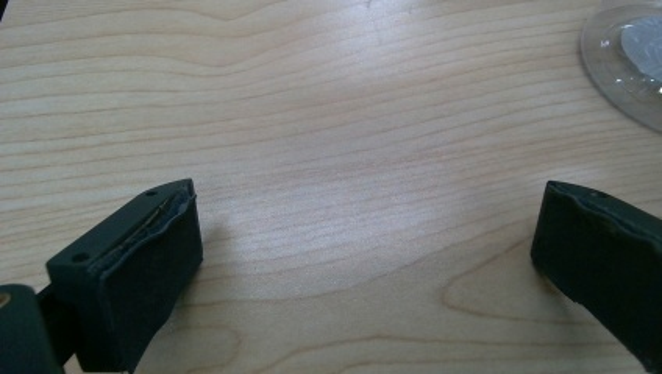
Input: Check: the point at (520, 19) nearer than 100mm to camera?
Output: No.
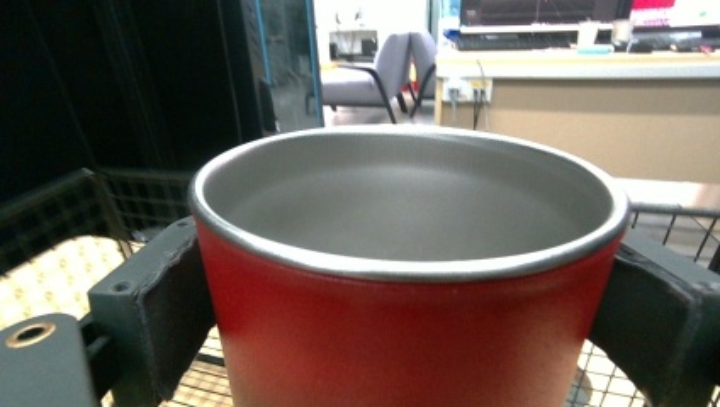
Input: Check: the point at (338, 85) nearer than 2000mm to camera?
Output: No.
